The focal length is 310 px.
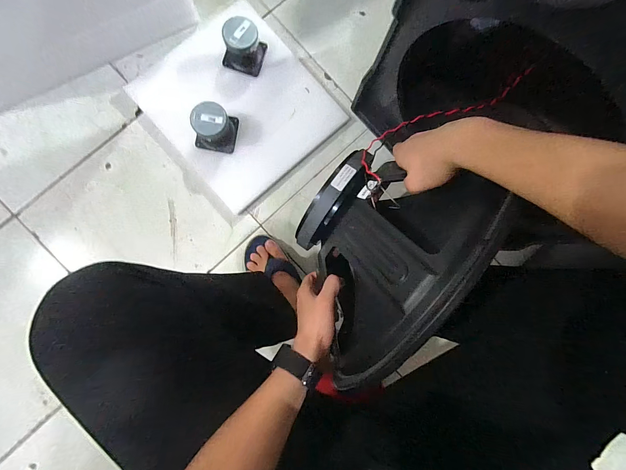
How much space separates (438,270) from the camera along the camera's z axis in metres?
0.300

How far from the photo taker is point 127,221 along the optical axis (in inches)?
31.40

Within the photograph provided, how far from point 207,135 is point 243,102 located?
143 mm

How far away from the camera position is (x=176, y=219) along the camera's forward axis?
785mm

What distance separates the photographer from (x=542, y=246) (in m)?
0.413

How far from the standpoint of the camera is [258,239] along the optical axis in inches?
30.77

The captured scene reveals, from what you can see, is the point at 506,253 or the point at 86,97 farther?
the point at 86,97

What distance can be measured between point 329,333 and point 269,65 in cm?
68.2

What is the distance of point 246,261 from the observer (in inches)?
30.50

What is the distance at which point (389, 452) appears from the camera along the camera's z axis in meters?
0.426

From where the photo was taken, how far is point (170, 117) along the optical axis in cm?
76.7

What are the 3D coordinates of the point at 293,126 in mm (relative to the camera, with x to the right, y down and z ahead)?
(-48, -277, 781)

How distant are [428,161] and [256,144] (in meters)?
0.530

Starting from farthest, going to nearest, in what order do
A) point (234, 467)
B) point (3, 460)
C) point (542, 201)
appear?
point (3, 460) → point (234, 467) → point (542, 201)

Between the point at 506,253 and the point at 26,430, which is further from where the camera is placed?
the point at 26,430

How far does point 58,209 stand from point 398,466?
0.890 metres

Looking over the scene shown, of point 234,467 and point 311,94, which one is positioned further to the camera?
point 311,94

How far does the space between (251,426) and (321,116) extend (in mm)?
682

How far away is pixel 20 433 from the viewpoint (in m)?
0.740

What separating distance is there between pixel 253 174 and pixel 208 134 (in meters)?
0.143

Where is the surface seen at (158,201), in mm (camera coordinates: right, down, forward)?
(-385, -85, 785)

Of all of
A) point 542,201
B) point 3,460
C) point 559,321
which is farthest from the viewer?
point 3,460

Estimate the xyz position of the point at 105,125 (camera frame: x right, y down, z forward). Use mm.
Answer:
(-517, -273, 783)
